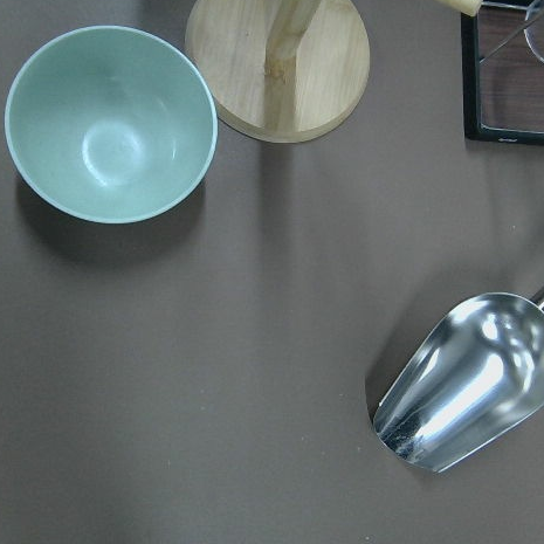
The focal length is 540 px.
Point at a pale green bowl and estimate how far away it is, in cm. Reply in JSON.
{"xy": [111, 117], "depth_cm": 39.8}
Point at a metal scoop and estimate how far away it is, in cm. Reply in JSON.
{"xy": [486, 369], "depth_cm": 41.2}
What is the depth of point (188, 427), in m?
0.389
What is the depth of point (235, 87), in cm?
41.7
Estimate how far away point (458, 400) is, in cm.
40.8
